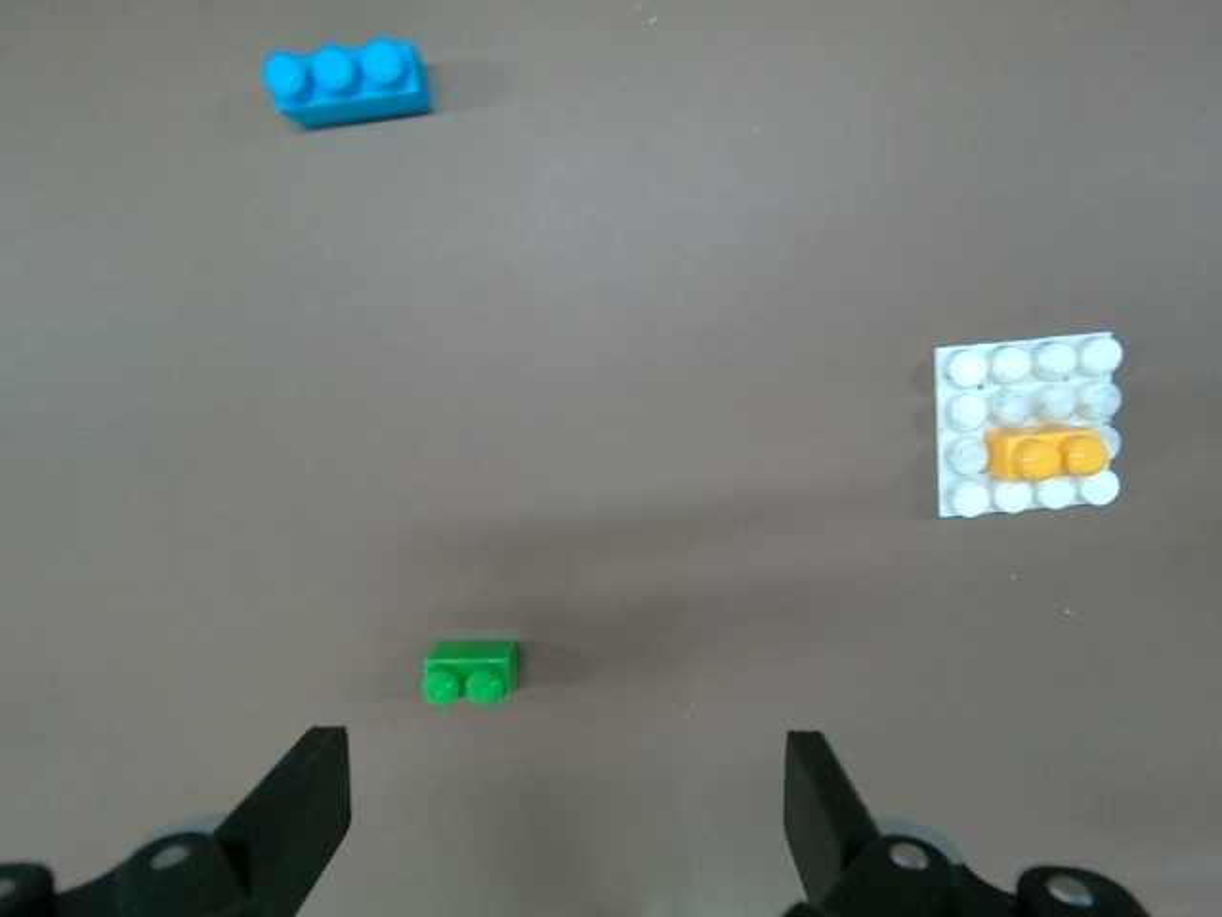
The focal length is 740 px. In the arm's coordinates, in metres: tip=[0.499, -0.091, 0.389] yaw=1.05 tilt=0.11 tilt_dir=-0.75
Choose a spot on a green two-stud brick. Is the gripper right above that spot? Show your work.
Green two-stud brick: pixel (478, 669)
Spot straight below the gripper: (616, 444)
Gap right in the picture ≈ -0.106 m
Gap up in the picture ≈ -0.160 m
Picture right, in the arm's axes = (cos(yaw), sin(yaw)) = (cos(1.05), sin(1.05)) = (0.498, 0.867)
Picture up, in the arm's axes = (-sin(yaw), cos(yaw)) = (-0.867, 0.498)
Move = gap right × picture right + gap up × picture up = -0.106 × (0.498, 0.867) + (-0.160) × (-0.867, 0.498) = (0.086, -0.172) m
New position = tip + move = (0.499, -0.091) + (0.086, -0.172) = (0.585, -0.263) m
Length of the move = √(0.086² + (-0.172)²) = 0.192 m
Lined up (within 0.02 m)? 0.192 ≥ 0.02, so no
